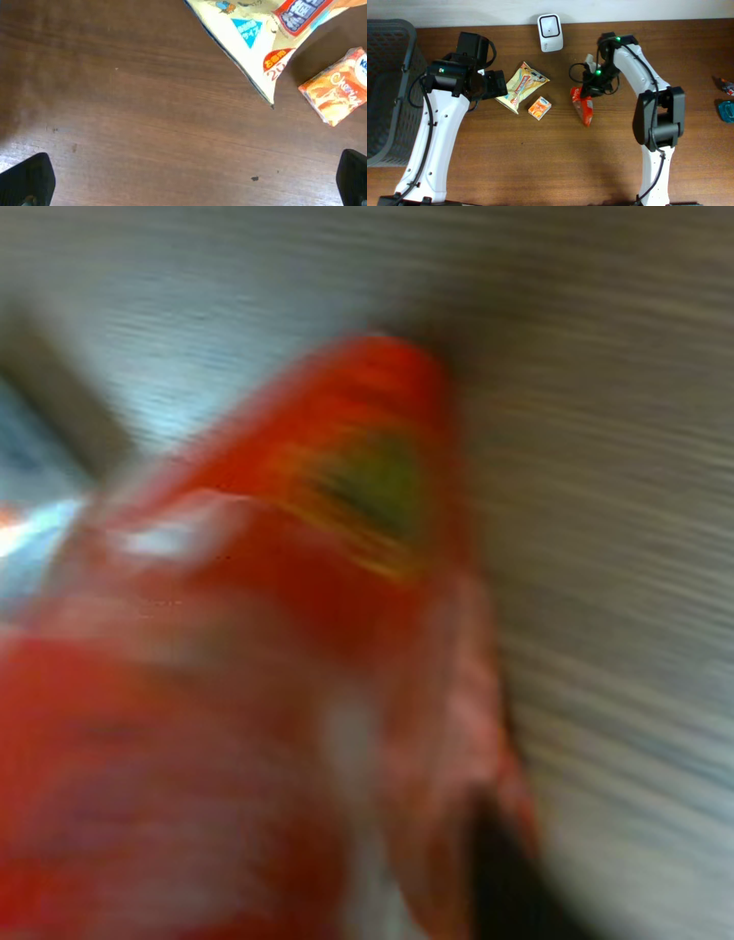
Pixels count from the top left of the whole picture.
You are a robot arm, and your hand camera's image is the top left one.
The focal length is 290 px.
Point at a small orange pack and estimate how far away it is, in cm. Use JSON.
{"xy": [343, 86], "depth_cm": 29.8}
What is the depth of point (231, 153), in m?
0.34
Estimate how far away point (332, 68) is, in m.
0.30
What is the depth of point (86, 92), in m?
0.34
